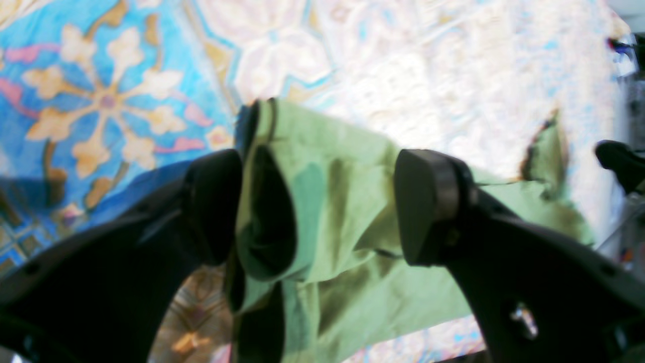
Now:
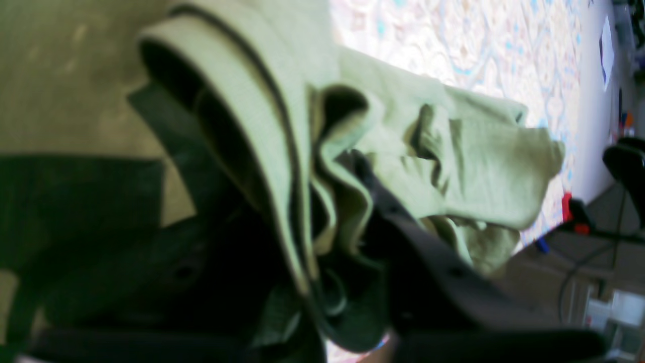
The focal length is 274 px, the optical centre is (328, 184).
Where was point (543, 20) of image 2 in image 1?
[580, 162]
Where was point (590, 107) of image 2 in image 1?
[605, 236]
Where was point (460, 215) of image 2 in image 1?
hidden
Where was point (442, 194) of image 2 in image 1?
hidden
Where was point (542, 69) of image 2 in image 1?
[576, 195]
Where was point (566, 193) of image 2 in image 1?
hidden
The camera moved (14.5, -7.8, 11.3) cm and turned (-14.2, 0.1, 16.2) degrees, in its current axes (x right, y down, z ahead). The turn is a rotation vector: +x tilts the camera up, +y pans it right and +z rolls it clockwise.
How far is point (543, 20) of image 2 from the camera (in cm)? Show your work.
Match in image 1: (580, 162)
Lens distortion: small
Corrected for the turn = (580, 162) rotated by (14.2, -0.1, -16.2) degrees = (574, 14)
Disparity in x = 574 − 543 = 31 px
Pixels from centre = 574 − 328 = 246 px
Depth = (focal length × move right − pixels from centre × move ahead) ÷ disparity = (274 × 14.5 − 246 × 11.3) ÷ 31 = (3973 − 2779.8) ÷ 31 = 1193.2 ÷ 31 = 38.5 cm
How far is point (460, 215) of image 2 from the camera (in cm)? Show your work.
Match in image 1: hidden, so can't triangulate
Depth by eye ≈ 21.0 cm
